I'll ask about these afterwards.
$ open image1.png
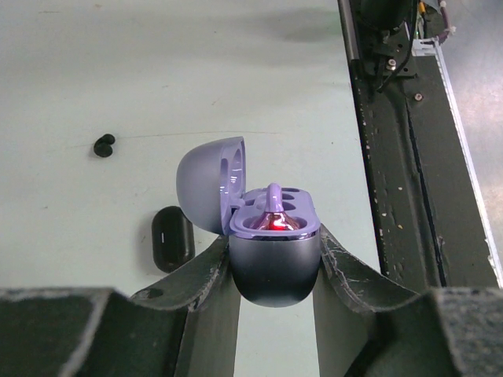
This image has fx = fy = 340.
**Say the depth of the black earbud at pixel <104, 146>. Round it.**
38 centimetres.

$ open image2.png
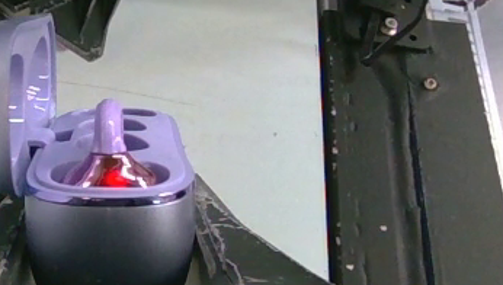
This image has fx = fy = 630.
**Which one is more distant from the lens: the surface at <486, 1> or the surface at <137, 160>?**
The surface at <486, 1>.

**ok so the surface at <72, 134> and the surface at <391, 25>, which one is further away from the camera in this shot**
The surface at <391, 25>.

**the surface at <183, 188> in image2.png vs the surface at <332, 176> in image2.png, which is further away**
The surface at <332, 176> in image2.png.

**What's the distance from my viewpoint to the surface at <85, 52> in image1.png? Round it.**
44 centimetres.

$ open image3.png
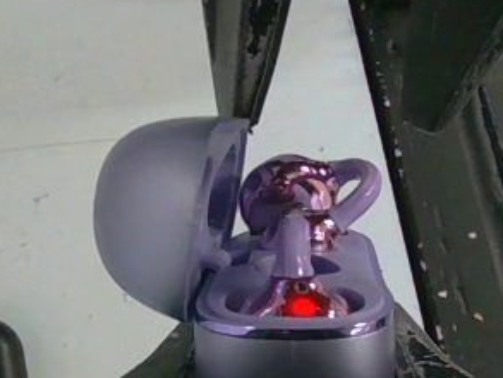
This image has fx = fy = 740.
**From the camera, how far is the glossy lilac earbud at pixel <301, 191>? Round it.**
12 centimetres.

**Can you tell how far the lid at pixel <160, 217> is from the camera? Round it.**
9 centimetres.

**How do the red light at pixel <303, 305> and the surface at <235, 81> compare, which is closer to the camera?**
The red light at pixel <303, 305>.

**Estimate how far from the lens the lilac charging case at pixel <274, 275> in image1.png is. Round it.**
9 centimetres.

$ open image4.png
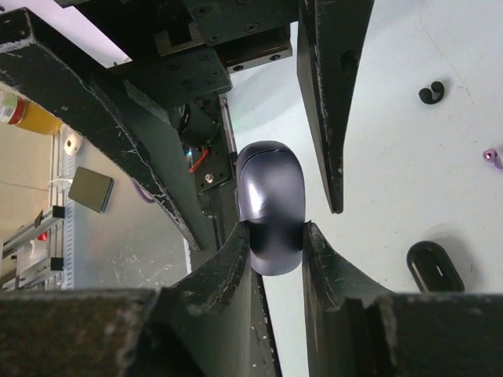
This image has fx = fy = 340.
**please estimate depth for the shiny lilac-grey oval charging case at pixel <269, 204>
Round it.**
13 centimetres.

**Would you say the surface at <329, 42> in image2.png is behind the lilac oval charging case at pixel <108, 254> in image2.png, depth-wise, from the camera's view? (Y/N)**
Y.

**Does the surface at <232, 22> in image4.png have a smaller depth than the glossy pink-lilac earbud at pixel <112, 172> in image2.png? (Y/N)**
N.

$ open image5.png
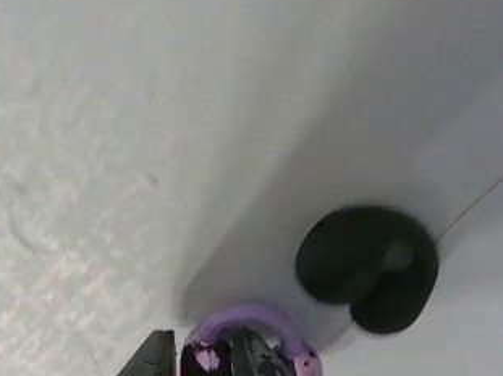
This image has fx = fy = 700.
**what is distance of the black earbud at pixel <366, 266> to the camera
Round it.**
12 centimetres.

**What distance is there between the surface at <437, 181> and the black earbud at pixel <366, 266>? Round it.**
2 centimetres.

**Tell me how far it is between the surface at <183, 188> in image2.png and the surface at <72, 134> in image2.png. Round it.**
2 centimetres.

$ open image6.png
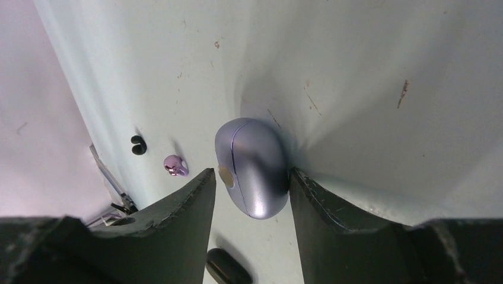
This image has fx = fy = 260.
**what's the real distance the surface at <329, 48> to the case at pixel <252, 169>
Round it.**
7 centimetres.

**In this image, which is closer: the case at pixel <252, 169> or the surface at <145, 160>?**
The case at pixel <252, 169>.

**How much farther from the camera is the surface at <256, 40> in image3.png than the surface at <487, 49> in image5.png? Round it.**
2 centimetres.

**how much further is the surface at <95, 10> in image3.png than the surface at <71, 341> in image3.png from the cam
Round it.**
9 centimetres.

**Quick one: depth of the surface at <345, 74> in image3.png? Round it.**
43 centimetres.

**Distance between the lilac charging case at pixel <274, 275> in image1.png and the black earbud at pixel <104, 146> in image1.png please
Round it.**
34 centimetres.

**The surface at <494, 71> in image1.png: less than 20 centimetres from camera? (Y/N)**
N.

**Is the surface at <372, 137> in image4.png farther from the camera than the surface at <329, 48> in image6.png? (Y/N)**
Y.

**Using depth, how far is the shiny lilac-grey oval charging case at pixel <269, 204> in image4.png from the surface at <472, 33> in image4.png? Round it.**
37 centimetres.

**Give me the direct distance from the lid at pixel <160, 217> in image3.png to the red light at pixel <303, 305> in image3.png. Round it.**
2 centimetres.

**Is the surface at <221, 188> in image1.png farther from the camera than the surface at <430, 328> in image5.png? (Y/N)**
N.

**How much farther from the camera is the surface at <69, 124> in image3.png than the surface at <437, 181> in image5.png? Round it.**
28 centimetres.

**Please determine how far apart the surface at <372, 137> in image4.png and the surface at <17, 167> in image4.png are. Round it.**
110 centimetres.

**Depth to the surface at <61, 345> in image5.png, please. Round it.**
16 centimetres.

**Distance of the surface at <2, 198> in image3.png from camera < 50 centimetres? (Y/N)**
Y.

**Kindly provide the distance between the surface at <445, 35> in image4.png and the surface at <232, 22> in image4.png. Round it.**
35 centimetres.

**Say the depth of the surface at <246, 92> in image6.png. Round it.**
15 centimetres.

